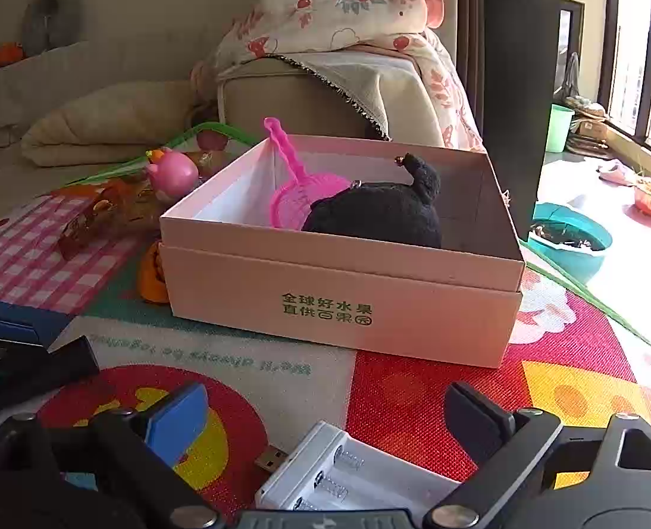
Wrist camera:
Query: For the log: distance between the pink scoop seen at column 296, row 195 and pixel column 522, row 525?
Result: 29.2 cm
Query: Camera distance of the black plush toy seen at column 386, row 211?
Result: 24.9 cm
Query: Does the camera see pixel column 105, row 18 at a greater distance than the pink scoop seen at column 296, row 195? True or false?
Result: True
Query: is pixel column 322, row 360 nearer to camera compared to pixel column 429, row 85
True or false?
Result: True
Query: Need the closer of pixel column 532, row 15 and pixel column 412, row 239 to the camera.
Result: Pixel column 412, row 239
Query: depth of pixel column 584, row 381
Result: 22.0 cm
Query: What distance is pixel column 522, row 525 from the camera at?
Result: 4.9 cm
